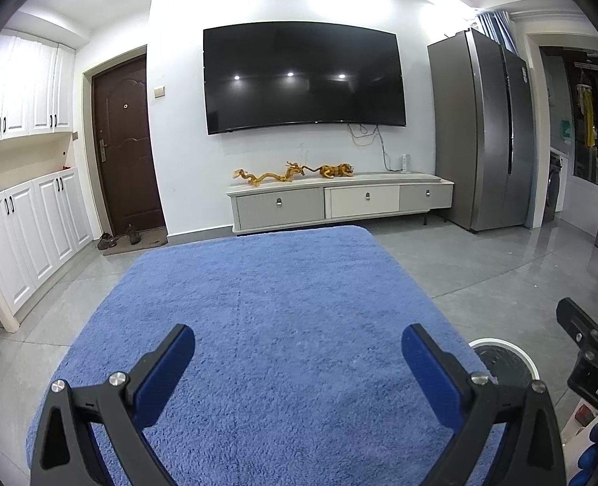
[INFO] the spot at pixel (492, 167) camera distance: 146.5 cm
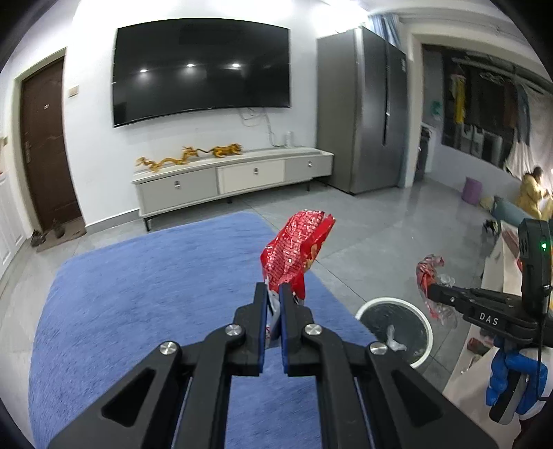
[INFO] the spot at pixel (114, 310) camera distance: 27.0 cm
